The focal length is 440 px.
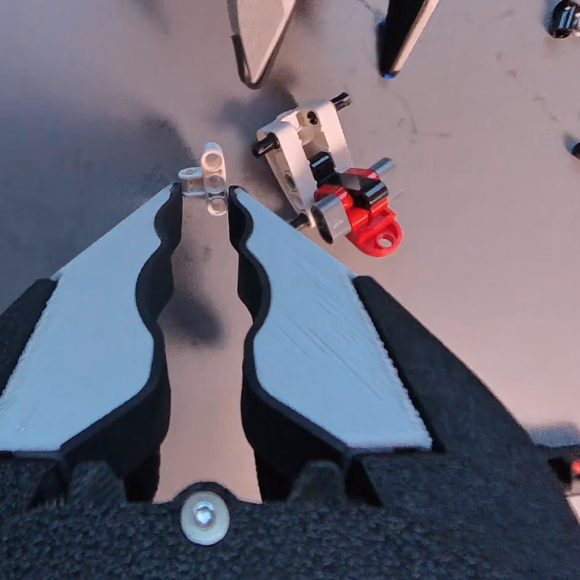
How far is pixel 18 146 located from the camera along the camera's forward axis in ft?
0.410

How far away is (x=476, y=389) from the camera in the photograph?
81 mm

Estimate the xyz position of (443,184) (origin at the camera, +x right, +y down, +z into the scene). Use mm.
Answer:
(61, -45, 191)

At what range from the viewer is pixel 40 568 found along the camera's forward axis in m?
0.047

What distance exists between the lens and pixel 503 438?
7.5cm

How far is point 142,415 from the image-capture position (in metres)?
0.069

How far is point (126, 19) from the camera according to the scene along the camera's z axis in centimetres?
13.5

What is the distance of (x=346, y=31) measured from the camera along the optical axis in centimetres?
16.8

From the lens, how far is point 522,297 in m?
0.210

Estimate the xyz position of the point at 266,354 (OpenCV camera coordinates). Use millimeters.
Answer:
(-5, 11, 80)

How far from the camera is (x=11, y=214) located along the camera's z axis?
0.126 metres
